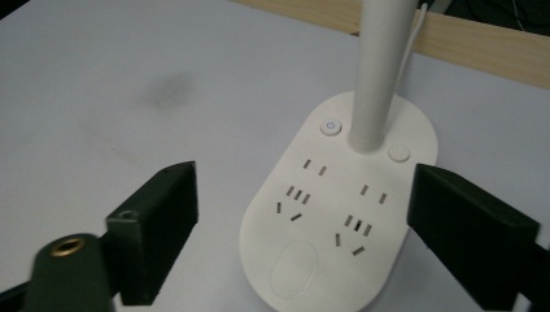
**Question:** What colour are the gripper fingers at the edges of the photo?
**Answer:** The gripper fingers are black.

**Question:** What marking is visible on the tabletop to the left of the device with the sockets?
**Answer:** There is a faint, dark smudge on the surface.

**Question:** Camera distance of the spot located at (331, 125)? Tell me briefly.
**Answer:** Looks like 218 mm.

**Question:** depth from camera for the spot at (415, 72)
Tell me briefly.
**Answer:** Roughly 269 mm.

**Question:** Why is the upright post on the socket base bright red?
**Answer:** The post is white, not red.

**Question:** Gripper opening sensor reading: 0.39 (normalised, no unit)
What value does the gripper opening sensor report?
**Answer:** 0.39 (normalised)

